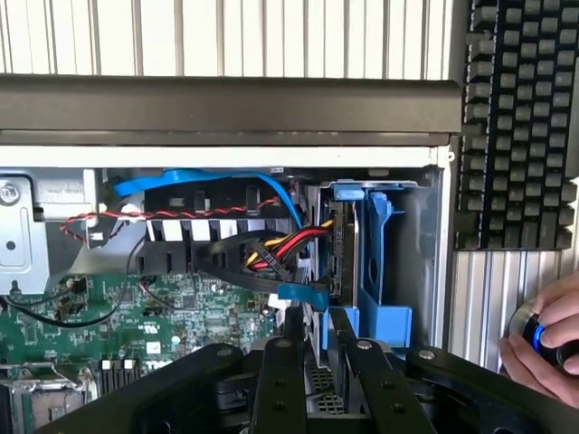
Of the pair the surface at x=256, y=229 and the surface at x=326, y=183, the one farther out is the surface at x=256, y=229.
The surface at x=539, y=378 lies at roughly 36.1cm from the camera.
The surface at x=528, y=196 is at a depth of 35.1cm.
The image puts the surface at x=327, y=129 at a depth of 18.8cm.
Looking through the camera, the surface at x=240, y=295 is about 35.4cm away.
The surface at x=242, y=166 lies at roughly 19.0cm from the camera.
The straight-line distance between the surface at x=240, y=295 and the surface at x=327, y=129 is 21.7cm.
